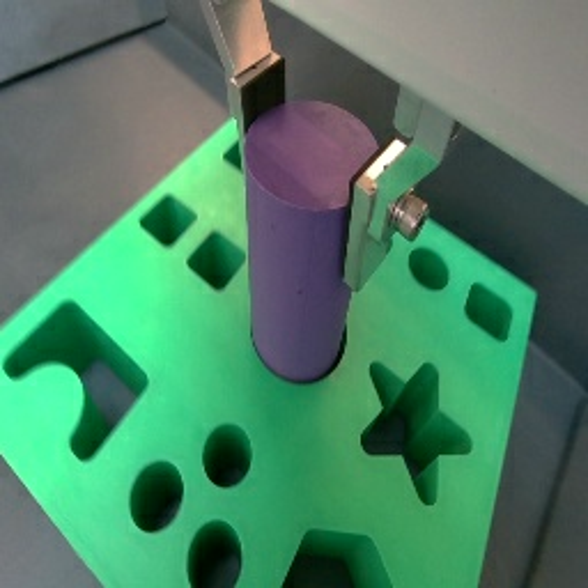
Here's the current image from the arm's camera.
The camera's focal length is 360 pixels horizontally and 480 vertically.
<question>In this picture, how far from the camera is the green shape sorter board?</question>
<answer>approximately 16.4 cm</answer>
